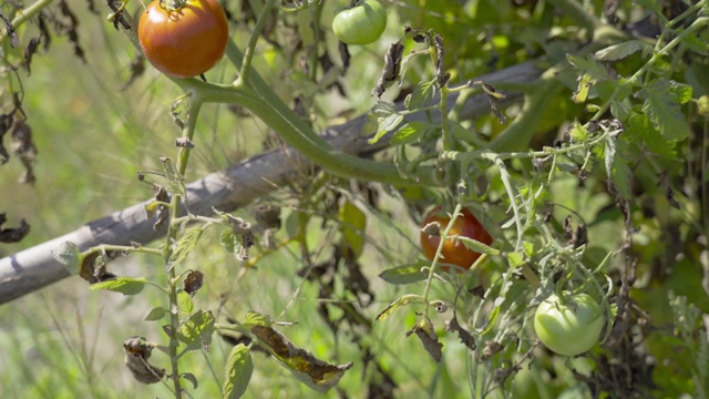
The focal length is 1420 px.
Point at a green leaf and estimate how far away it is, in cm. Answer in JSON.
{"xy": [665, 110], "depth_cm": 116.3}
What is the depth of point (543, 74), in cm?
146.9
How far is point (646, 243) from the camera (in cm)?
155.3
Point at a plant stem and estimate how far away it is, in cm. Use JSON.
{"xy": [305, 135], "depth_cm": 128.3}
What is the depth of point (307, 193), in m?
1.453
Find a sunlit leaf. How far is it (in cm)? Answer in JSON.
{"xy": [299, 360], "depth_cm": 117.2}
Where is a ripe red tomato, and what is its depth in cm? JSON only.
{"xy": [451, 244], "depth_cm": 124.9}
